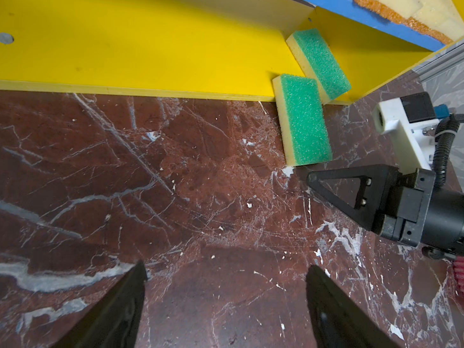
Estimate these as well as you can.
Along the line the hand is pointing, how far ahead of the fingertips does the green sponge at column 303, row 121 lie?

Something like 0.213 meters.

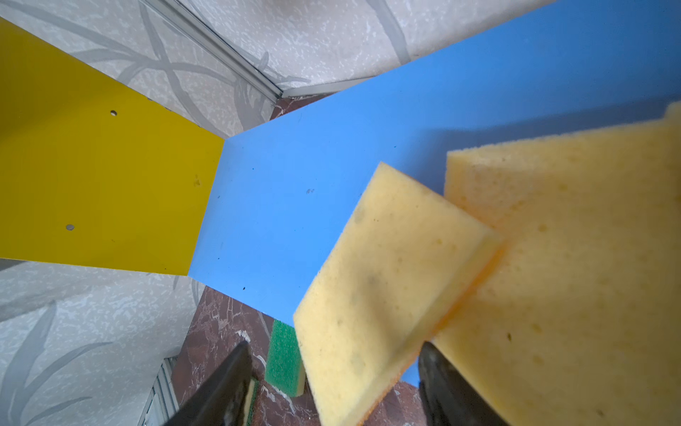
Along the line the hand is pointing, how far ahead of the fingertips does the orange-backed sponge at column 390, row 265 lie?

Something like 0.027 meters.

